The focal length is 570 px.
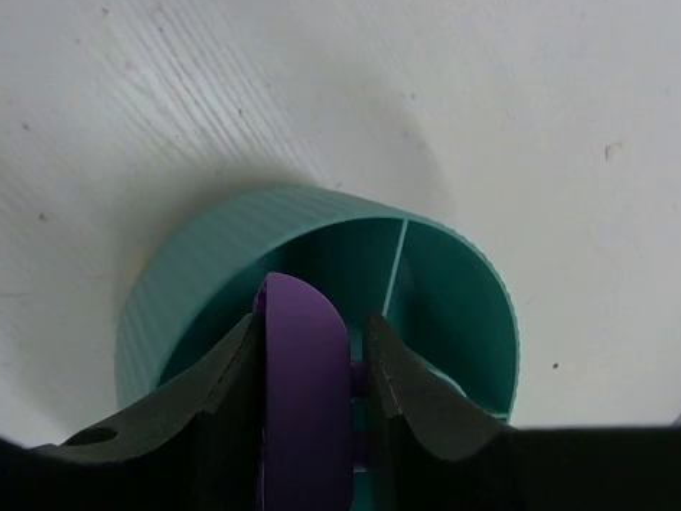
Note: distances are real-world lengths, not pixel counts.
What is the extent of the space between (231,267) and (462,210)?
0.181 meters

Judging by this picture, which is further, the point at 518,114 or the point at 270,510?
the point at 518,114

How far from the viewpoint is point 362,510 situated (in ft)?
0.644

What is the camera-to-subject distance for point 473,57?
0.972ft

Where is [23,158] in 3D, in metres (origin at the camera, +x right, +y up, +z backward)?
(-0.120, 0.037, -0.213)

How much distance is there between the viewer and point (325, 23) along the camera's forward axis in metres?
0.255

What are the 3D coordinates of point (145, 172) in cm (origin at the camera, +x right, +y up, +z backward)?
(-8.1, 3.4, -23.5)

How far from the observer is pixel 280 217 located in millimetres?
189

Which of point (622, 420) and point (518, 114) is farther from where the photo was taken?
point (622, 420)

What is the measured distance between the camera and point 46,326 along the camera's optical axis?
233 millimetres

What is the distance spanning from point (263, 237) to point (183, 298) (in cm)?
3.2

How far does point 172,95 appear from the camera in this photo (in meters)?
0.232

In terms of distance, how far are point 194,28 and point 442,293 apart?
0.151 meters

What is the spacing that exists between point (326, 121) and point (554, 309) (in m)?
0.209

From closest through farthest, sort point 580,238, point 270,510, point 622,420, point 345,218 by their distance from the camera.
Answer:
point 270,510 < point 345,218 < point 580,238 < point 622,420

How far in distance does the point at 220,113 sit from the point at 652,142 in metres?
0.295

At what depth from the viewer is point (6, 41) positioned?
201mm

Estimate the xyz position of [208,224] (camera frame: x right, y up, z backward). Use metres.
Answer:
(-0.052, 0.012, -0.223)

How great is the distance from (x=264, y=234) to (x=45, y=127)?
0.105 meters

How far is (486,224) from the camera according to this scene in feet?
1.082

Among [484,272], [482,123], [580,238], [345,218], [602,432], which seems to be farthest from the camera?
[580,238]

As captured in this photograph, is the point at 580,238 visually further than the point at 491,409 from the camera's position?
Yes

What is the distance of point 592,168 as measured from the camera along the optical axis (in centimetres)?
35.9
